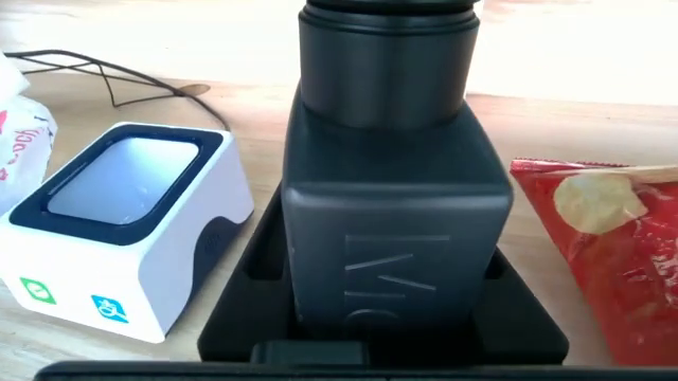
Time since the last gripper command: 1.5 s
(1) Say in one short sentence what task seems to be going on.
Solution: The gripper seems to be picking up or placing a dark, square-sided container on a tabletop.
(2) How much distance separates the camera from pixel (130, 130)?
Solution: Looks like 22.6 centimeters.
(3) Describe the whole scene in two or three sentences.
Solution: A dark, square-sided container with a round black top stands in the middle of a light wooden surface, with black gripper parts around its base. To its left is a white and black device with green and blue stickers, along with a thin black cable and part of a white package. A shiny red packet lies on the right.
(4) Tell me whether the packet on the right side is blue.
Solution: No, it's red.
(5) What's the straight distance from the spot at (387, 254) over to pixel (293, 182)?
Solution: Somewhere around 2.1 centimeters.
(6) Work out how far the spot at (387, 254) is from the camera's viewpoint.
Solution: Somewhere near 6.0 centimeters.
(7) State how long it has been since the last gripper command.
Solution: 1.5 s
